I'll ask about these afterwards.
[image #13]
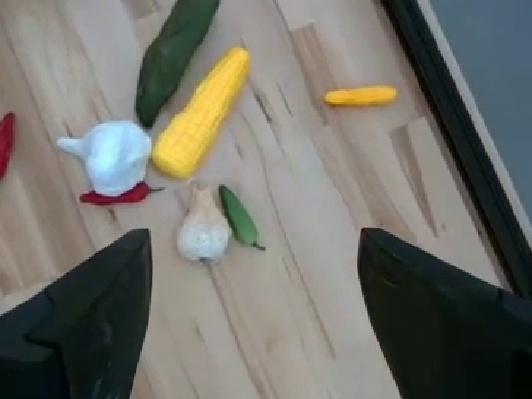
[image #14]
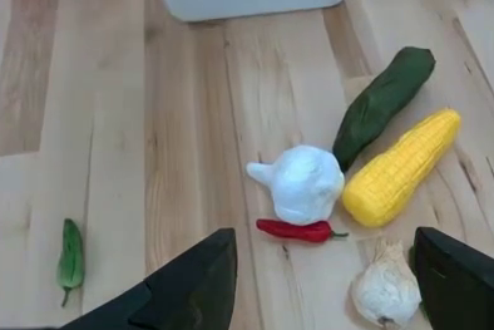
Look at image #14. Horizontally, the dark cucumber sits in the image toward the right.
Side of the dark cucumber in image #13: left.
